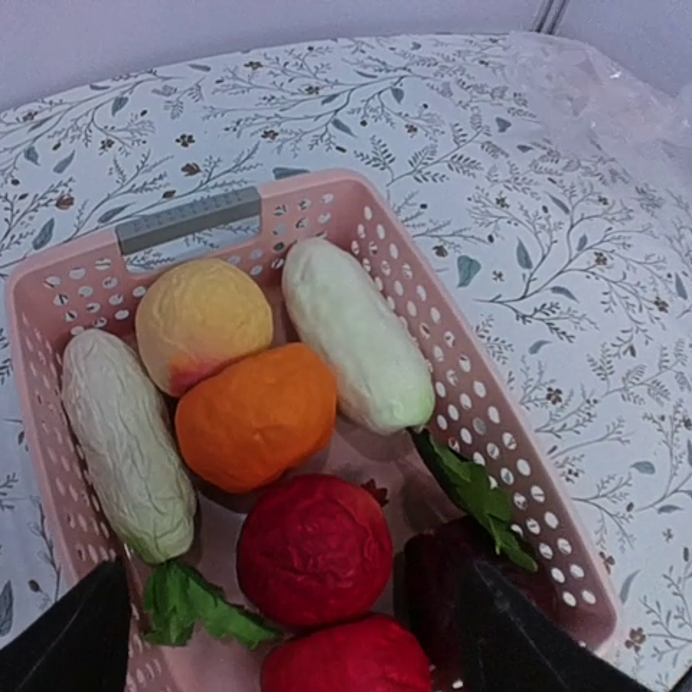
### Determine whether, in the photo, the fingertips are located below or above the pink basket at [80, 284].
In the photo, the fingertips are below the pink basket at [80, 284].

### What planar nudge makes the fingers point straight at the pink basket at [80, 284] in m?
I'd say 0.116 meters to the left and 0.007 meters up.

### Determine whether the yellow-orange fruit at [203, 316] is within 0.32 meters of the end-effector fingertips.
Yep.

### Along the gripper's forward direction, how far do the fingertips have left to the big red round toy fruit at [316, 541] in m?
Approximately 0.075 meters.

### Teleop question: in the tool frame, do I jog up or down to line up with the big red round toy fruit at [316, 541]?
In gripper coordinates, the vertical direction toward the big red round toy fruit at [316, 541] is down.

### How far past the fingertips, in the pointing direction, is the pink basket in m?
That'd be 0.175 meters.

